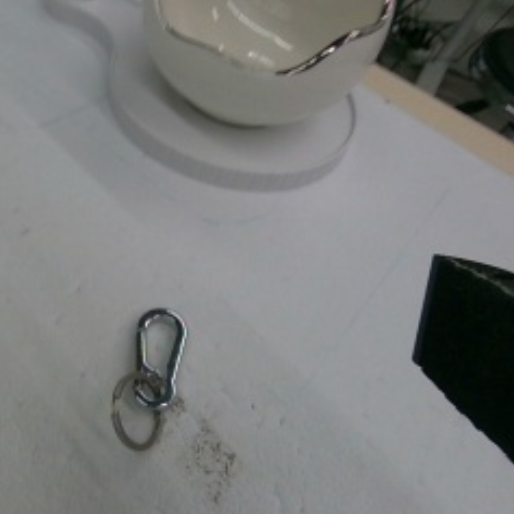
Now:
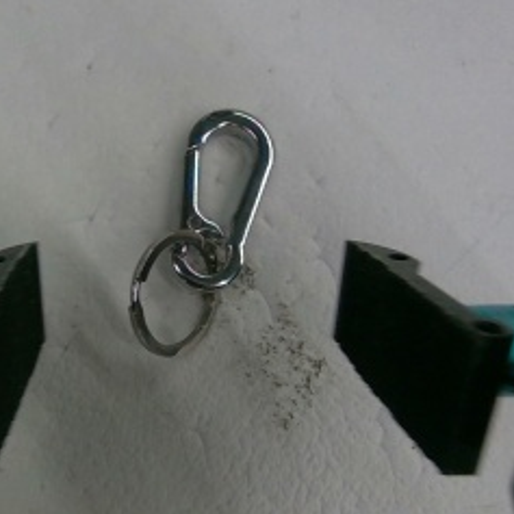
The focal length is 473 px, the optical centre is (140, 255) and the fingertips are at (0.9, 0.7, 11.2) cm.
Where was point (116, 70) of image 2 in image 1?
[94, 290]
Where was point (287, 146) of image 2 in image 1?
[195, 327]
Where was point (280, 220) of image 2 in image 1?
[197, 369]
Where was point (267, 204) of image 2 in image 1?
[188, 360]
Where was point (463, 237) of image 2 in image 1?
[304, 373]
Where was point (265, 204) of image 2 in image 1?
[186, 360]
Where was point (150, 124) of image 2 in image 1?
[115, 319]
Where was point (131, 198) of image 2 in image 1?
[106, 361]
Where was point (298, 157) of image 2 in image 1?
[202, 332]
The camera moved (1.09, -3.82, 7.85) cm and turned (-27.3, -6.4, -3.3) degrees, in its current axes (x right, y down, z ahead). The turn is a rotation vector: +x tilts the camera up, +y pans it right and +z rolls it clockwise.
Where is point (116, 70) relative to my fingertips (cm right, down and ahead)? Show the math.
In image 1: (94, 290)
Lens distortion: small
Without the rotation = (94, 290) rotated by (27.3, 6.4, 3.3) degrees = (151, 52)
Shift in x = 151 − 116 = 35 px
Pixels from centre = 151 − 140 = 11 px
Depth = (focal length × move right − pixels from centre × move ahead) ÷ shift = (473 × 1.09 − 11 × 7.85) ÷ 35 = (515.57 − 86.35) ÷ 35 = 429.22 ÷ 35 = 12.3 cm
Right of the camera = (x − centre x) × depth ÷ focal length = (116 − 140) × 12.3 ÷ 473 = -0.6 cm
Down from the camera = (y − centre y) × depth ÷ focal length = (70 − 255) × 12.3 ÷ 473 = -4.8 cm
From the fingertips = (right, down, depth) − fingertips = (-0.6, -4.8, 12.3) − (0.9, 0.7, 11.2) = (-1.5, -5.5, 1.1) cm
Between the fingers? no
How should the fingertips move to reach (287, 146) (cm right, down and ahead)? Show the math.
In image 1: (195, 327)
Lens distortion: small
Without the rotation = (195, 327) rotated by (27.3, 6.4, 3.3) degrees = (256, 99)
Shift in y = 99 − 146 = -47 px
Pixels from centre = 99 − 255 = -156 px
Depth = (focal length × move down − pixels from centre × move ahead) ÷ shift = (473 × (-3.82) − (-156) × 7.85) ÷ (-47) = (-1806.86 − (-1224.6)) ÷ (-47) = -582.26 ÷ (-47) = 12.4 cm
Right of the camera = (x − centre x) × depth ÷ focal length = (287 − 140) × 12.4 ÷ 473 = 3.9 cm
Down from the camera = (y − centre y) × depth ÷ focal length = (146 − 255) × 12.4 ÷ 473 = -2.9 cm
From the fingertips = (right, down, depth) − fingertips = (3.9, -2.9, 12.4) − (0.9, 0.7, 11.2) = (3.0, -3.6, 1.2) cm
Between the fingers? no
